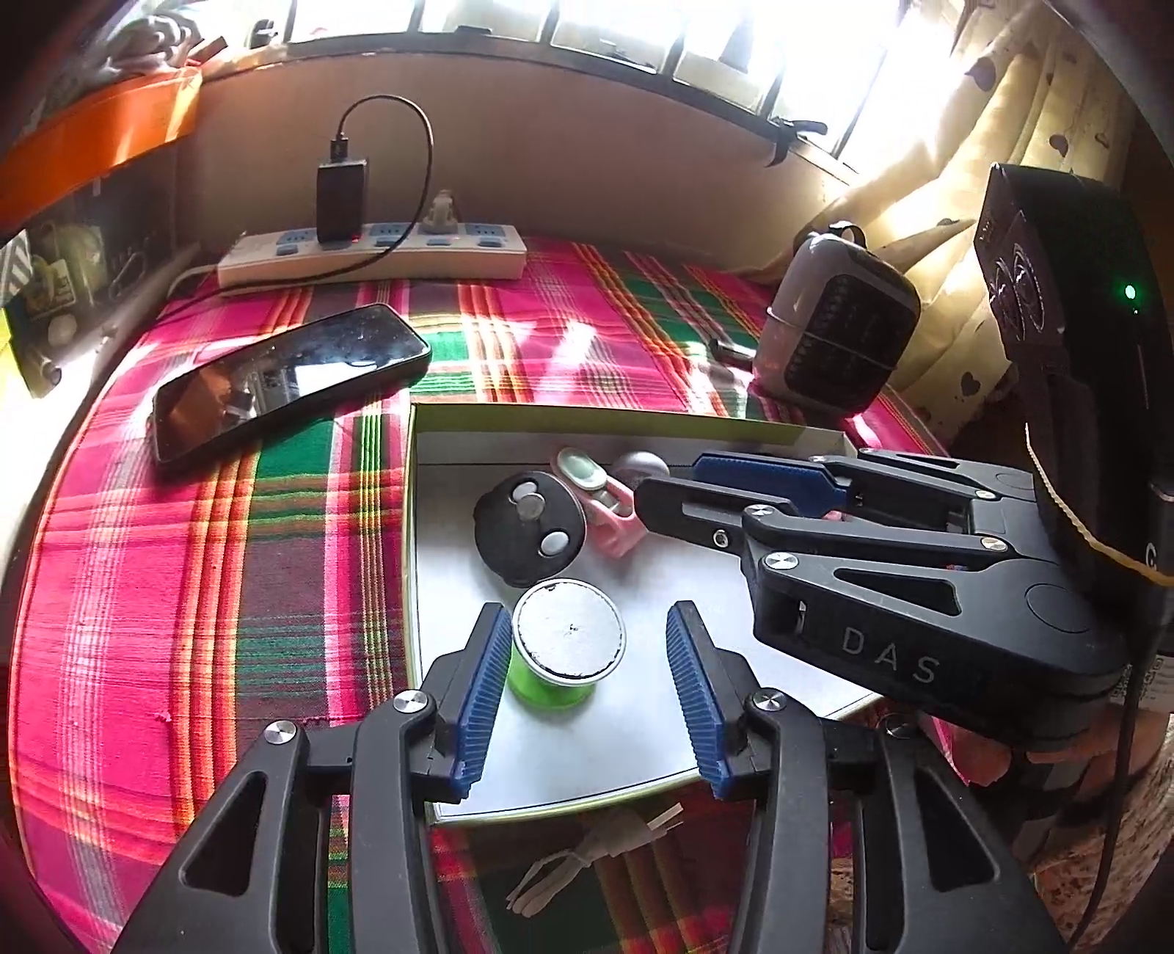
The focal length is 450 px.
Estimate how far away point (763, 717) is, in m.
0.071
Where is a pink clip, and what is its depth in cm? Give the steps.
Position in the image: (613, 525)
Edge pixels: (574, 447), (629, 550)
Size in the image = √((629 - 574)² + (550 - 447)²) = 117 px
Physical size ≈ 4.8 cm
Depth = focal length × physical size / size in the image = 450 × 4.8 / 117 = 18.5 cm
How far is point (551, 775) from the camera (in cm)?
12.6
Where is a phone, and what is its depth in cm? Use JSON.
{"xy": [295, 376], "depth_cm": 19.2}
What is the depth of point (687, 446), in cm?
22.1
